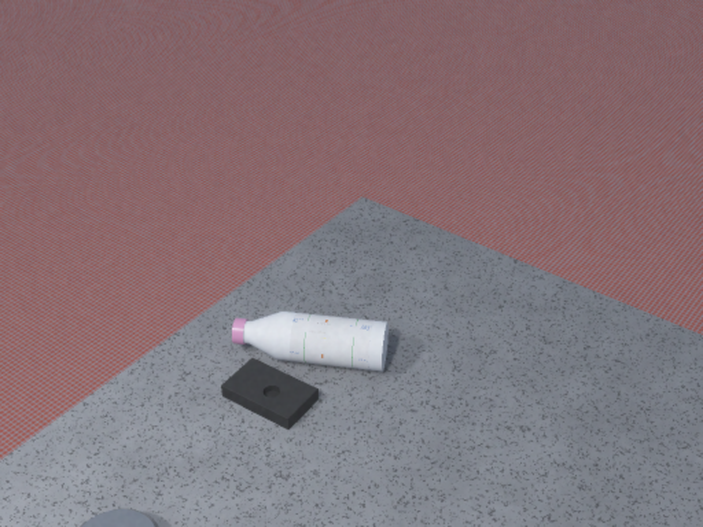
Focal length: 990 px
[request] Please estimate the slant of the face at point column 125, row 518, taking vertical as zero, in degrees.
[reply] ~89 degrees.
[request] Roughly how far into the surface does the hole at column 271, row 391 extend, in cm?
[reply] ~0.8 cm.
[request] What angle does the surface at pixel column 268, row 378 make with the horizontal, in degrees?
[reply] ~0 degrees.
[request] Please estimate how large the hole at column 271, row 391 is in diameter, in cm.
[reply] ~1.9 cm.
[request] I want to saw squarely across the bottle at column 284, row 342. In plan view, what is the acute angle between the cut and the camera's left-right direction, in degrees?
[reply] ~80 degrees.
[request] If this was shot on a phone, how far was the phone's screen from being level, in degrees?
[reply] ~53 degrees.
